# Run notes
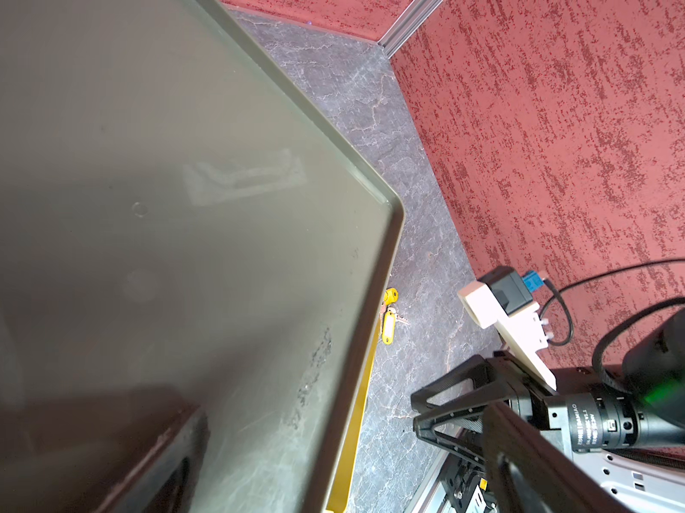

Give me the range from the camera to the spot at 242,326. Around 4.6 inches.
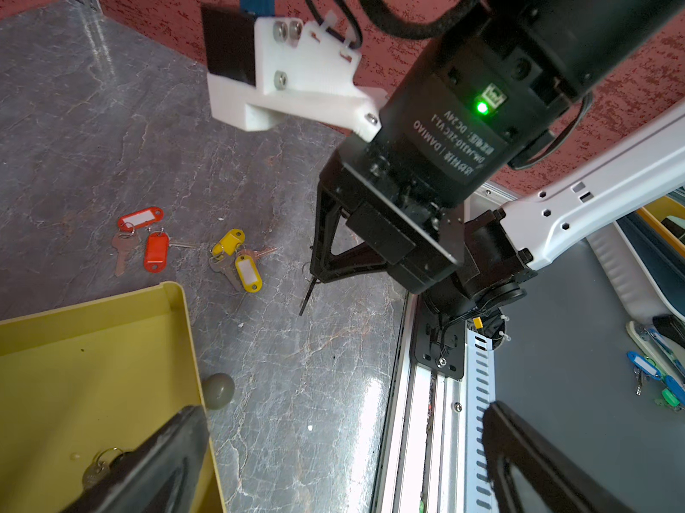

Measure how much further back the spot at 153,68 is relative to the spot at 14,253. Around 7.4 inches.
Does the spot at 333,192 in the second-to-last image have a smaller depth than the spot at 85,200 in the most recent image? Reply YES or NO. YES.
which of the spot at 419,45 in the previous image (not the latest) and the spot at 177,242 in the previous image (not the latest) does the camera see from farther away The spot at 419,45 in the previous image (not the latest).
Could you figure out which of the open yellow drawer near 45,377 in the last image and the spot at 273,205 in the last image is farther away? The spot at 273,205 in the last image.
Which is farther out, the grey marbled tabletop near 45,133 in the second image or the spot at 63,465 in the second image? The grey marbled tabletop near 45,133 in the second image.
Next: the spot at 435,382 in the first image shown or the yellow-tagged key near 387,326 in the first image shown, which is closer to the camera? The spot at 435,382 in the first image shown.
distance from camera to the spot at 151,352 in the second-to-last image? Around 3.8 inches.
